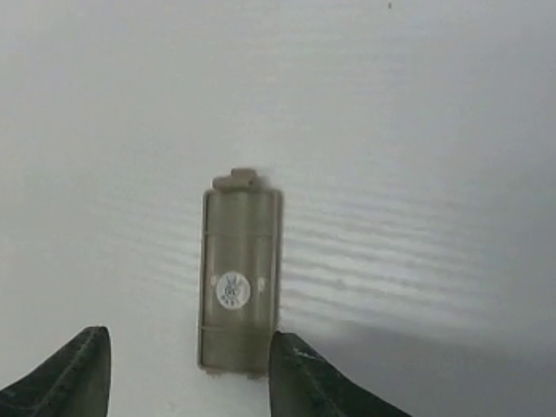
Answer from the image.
Q1. What length does the grey-tan battery cover @ (x=243, y=210) have in mm?
A1. Estimated 61 mm.

Q2. Estimate the grey-tan battery cover @ (x=243, y=210)'s real width, not how big it looks in the image. Give it in mm.
A2. Close to 24 mm.

Q3. Let me know the depth of the grey-tan battery cover @ (x=243, y=210). Give it in mm.
A3. Roughly 187 mm.

